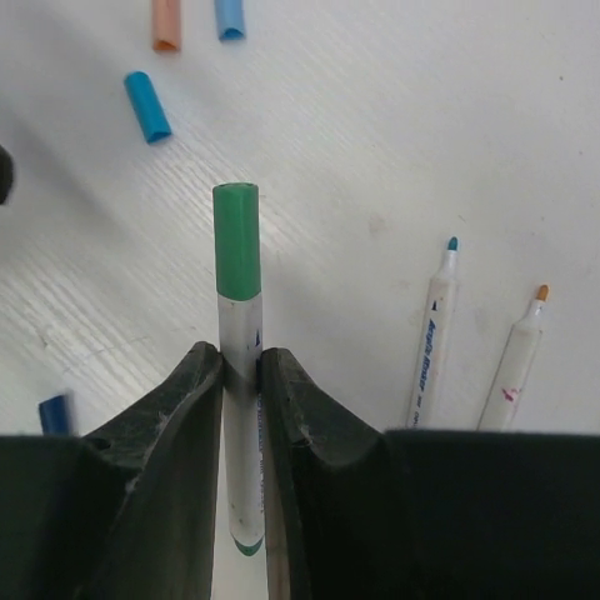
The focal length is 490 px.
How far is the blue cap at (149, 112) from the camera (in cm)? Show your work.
Real size ≈ 3.2 cm
Opposite edges: (134, 73), (160, 139)
Size in the image = sqrt((160 - 134)^2 + (139 - 73)^2) = 71 px
Distance = focal length * real size / size in the image = 490 * 3.2 / 71 = 22.1 cm
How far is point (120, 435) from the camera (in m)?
0.077
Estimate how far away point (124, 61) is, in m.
0.231
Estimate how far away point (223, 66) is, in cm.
23.0
